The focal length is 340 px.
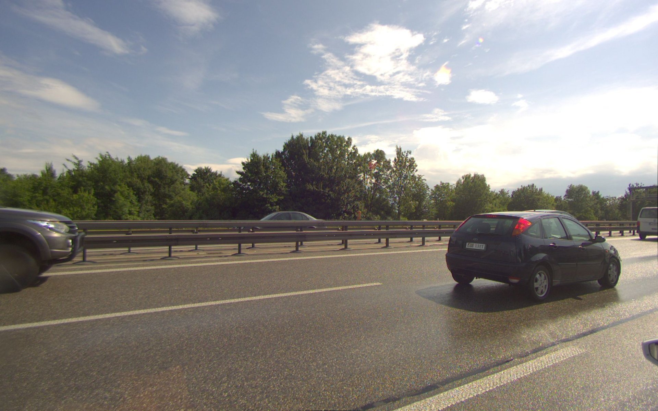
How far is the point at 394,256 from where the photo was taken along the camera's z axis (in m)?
10.1

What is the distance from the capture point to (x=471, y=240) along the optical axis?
228 inches

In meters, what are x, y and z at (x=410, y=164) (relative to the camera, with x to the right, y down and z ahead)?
(11.05, -5.93, 47.41)

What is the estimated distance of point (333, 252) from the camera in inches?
420

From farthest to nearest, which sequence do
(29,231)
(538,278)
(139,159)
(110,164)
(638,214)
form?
(139,159) → (110,164) → (638,214) → (29,231) → (538,278)

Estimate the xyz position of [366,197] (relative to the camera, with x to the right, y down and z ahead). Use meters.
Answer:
(4.95, -1.38, 47.80)

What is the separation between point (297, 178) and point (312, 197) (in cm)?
342

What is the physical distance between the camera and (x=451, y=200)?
66314mm

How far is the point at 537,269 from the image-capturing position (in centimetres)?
562

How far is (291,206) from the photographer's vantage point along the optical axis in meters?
38.0

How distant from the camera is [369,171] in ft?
161

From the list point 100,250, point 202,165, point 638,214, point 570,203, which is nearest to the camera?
point 100,250

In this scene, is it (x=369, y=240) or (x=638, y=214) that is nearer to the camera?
(x=369, y=240)

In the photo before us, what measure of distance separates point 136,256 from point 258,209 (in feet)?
91.7

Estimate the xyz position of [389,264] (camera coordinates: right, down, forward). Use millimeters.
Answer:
(1513, 1416, 8804)

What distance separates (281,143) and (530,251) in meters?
41.9

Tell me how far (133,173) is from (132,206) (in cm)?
511

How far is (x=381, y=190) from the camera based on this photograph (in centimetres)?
4433

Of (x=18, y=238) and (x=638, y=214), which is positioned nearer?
(x=18, y=238)

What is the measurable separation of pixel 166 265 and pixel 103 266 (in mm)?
1315

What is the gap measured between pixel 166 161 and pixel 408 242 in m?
62.5

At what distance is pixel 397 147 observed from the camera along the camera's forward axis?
48.8 metres

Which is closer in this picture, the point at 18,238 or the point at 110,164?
the point at 18,238
